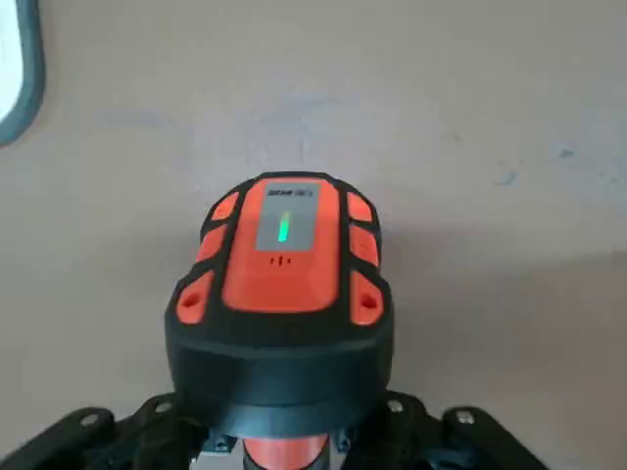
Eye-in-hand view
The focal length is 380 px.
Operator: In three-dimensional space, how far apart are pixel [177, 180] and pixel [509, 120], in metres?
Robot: About 0.188 meters.
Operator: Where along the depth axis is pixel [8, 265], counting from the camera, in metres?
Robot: I'd say 0.216 meters.
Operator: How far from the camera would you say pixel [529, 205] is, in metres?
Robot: Roughly 0.214 meters from the viewpoint.
